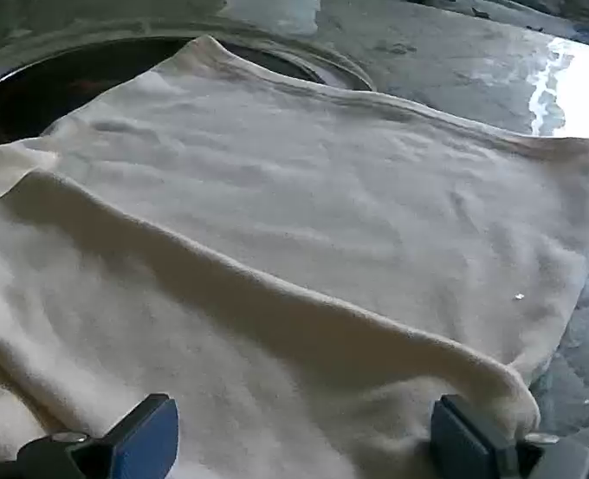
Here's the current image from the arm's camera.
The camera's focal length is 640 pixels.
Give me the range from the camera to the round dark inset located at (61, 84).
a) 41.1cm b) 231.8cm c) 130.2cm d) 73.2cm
a
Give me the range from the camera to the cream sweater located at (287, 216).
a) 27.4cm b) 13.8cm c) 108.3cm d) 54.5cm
a
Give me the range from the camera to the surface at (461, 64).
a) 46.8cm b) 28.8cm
a
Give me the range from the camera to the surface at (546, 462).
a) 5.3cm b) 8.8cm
b
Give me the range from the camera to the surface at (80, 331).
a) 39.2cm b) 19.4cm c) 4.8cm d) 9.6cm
b
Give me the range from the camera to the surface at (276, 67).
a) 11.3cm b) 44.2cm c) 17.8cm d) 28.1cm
b
